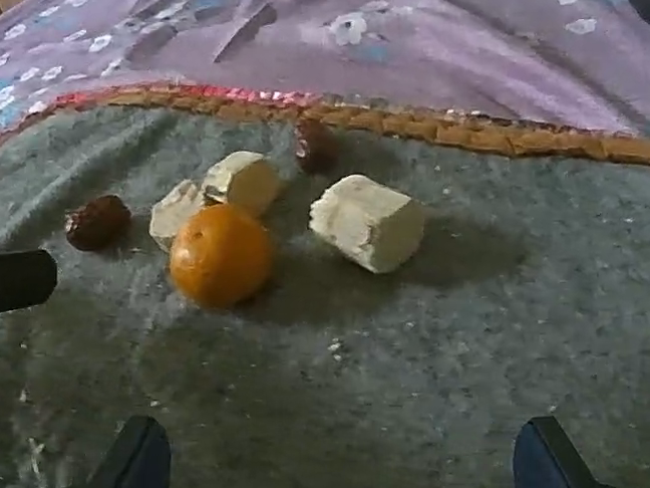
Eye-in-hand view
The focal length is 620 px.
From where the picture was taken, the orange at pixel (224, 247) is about 7.5 inches away.
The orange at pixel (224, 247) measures 1.3 inches across.
